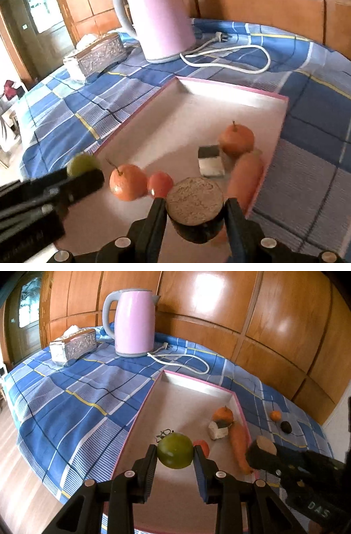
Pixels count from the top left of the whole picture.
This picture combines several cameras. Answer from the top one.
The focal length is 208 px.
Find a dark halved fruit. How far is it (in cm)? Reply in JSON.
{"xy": [194, 197], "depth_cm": 11.4}
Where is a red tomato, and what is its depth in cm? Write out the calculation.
Position in the image: (161, 184)
Endpoints: (152, 195), (166, 173)
Apparent size = √((166 − 152)² + (195 − 173)²) = 26 px
Actual size ≈ 2.6 cm
Depth = focal length × actual size / apparent size = 208 × 2.6 / 26 = 20.8 cm
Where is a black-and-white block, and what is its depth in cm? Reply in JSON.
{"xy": [210, 161], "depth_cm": 20.2}
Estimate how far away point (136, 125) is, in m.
0.280
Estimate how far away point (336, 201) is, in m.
0.174
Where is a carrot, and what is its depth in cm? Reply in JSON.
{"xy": [245, 179], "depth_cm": 18.2}
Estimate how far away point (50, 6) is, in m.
2.626
